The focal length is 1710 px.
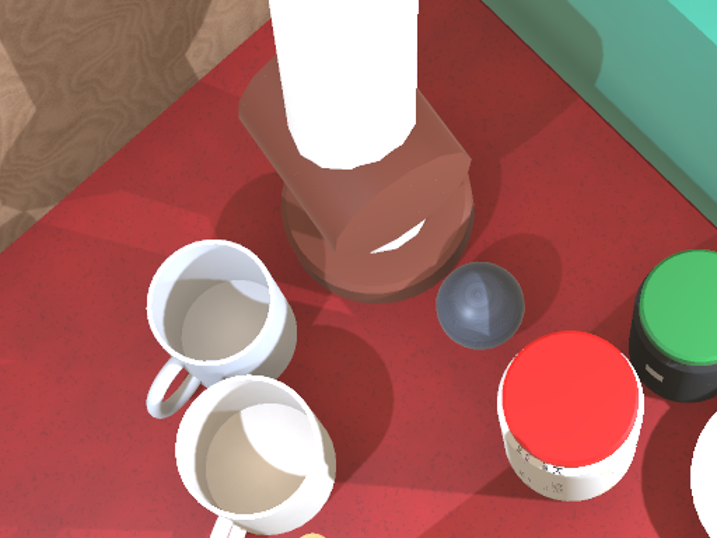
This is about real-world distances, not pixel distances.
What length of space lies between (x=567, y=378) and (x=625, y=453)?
0.056 meters

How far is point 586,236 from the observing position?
44.77 inches

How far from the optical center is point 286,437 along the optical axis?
3.676 ft

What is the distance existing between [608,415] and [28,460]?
1.320 ft

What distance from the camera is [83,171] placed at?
1178 millimetres

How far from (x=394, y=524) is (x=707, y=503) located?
0.198m

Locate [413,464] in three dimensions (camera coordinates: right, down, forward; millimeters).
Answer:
(36, 126, 1110)

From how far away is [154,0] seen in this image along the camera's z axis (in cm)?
107.0

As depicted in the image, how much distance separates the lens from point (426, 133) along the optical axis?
3.178 ft

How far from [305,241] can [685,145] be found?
10.01 inches

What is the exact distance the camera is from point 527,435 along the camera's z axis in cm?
97.1

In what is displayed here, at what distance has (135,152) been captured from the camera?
1.191m

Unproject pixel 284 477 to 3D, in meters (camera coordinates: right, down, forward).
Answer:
(-0.048, 0.135, 1.114)

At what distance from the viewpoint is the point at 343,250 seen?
0.999 m

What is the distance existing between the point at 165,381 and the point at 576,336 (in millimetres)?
259

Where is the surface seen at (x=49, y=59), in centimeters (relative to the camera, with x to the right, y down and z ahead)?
(-18.6, -12.6, 103.3)

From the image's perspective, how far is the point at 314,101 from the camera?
88.4cm
